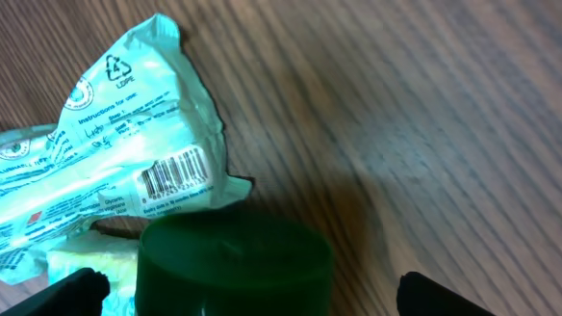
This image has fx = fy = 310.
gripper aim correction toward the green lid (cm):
left: 0.7; up: 0.3
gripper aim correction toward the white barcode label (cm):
left: 3.0; up: 2.0
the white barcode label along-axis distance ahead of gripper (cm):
3.6
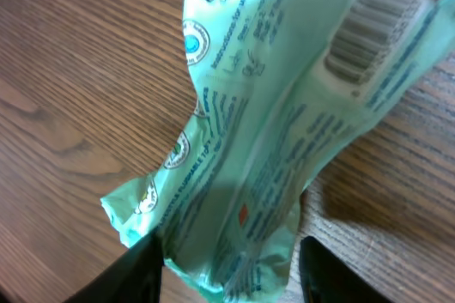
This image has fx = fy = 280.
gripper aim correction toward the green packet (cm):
right: 1.9; up: 6.1
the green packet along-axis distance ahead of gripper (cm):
0.8
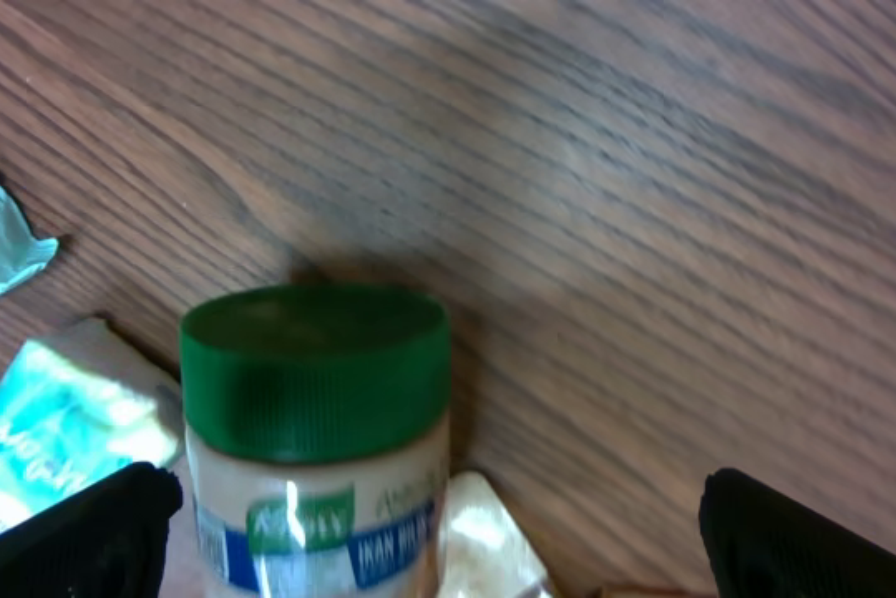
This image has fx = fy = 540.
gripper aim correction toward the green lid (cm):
left: 2.7; up: 1.0
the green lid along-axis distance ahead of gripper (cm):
2.3
